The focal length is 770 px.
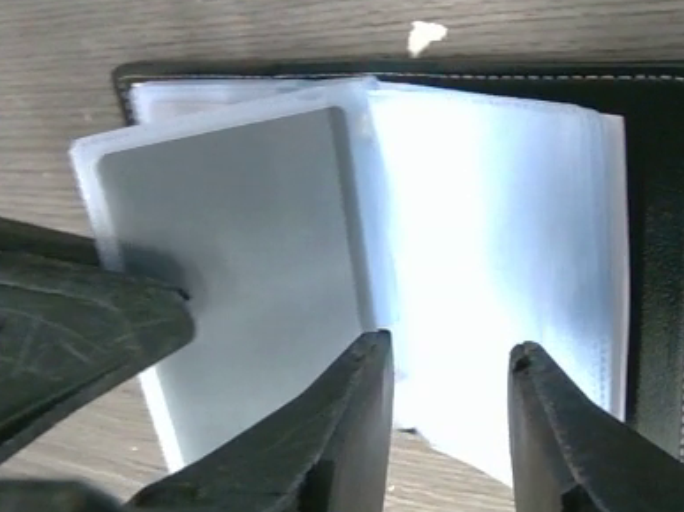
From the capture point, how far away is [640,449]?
0.279ft

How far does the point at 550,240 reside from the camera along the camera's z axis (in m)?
0.16

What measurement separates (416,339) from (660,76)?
0.302 ft

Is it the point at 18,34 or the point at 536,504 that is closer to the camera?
the point at 536,504

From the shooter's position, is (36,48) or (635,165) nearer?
(635,165)

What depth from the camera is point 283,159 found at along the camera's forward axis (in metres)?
0.18

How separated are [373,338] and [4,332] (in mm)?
67

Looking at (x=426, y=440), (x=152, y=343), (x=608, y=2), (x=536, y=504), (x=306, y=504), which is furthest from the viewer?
(x=426, y=440)

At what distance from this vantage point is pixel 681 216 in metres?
0.15

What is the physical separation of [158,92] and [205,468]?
0.15m

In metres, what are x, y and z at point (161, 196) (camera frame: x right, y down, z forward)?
(-0.036, -0.012, 0.164)

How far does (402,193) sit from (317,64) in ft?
0.12

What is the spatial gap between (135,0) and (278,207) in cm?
7.5

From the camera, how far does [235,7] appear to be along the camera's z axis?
0.19 metres

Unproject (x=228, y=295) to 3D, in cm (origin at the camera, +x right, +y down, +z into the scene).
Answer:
(-2.4, 0.9, 17.7)

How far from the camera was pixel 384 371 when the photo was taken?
14.1 cm

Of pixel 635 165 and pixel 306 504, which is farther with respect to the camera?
pixel 635 165

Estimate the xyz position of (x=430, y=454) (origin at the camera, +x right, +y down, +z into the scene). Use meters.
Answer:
(0.026, 0.057, 0.219)

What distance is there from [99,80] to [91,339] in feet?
0.33

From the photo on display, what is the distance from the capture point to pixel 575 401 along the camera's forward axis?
0.10 meters

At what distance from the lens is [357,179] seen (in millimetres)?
186

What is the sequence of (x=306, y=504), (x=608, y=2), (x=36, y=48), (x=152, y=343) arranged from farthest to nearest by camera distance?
(x=36, y=48) → (x=152, y=343) → (x=608, y=2) → (x=306, y=504)

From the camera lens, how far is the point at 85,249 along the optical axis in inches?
6.80
